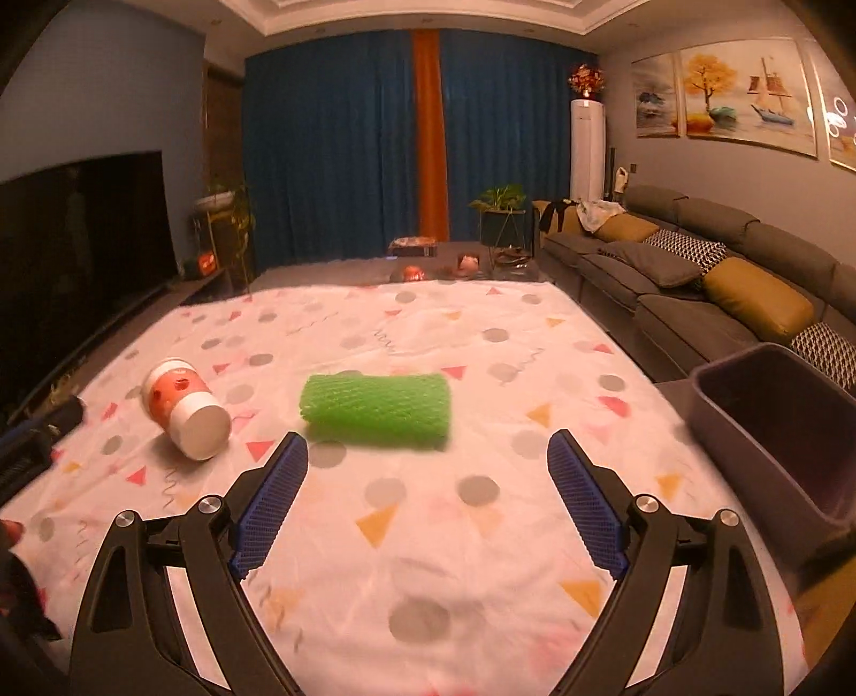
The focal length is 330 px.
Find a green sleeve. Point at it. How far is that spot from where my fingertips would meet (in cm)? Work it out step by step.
Where the fingertips would meet: pixel (428, 441), depth ≈ 12.9 cm
Green sleeve: pixel (377, 410), depth ≈ 24.7 cm
Forward = object depth − fingertip depth = 24.7 − 12.9 = 11.8 cm
Right of the fingertips ≈ -3.7 cm
Down from the fingertips ≈ 0.9 cm
Total distance = √(forward² + right² + down²) = √(11.8² + (-3.7)² + 0.9²) = 12.4 cm
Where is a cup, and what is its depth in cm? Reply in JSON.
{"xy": [185, 410], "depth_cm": 20.2}
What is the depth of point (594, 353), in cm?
35.7
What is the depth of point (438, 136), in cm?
260.9
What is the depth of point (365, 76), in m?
2.276
